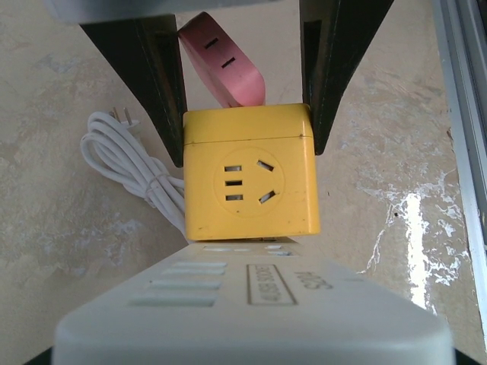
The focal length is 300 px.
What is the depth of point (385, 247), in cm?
22.6
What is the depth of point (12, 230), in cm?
26.8
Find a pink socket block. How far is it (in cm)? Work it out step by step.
Position in the image: (225, 70)
Endpoints: (188, 22), (253, 105)
Apparent span = √((253 − 188)² + (105 − 22)²) = 105 px
True span ≈ 5.1 cm
Depth = focal length × true span ÷ apparent span = 300 × 5.1 ÷ 105 = 14.6 cm
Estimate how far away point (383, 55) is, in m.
0.324
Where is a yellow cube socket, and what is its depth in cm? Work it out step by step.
Position in the image: (251, 169)
Endpoints: (184, 176), (315, 168)
Apparent span = √((315 − 184)² + (176 − 168)²) = 131 px
True span ≈ 5.7 cm
Depth = focal length × true span ÷ apparent span = 300 × 5.7 ÷ 131 = 13.1 cm
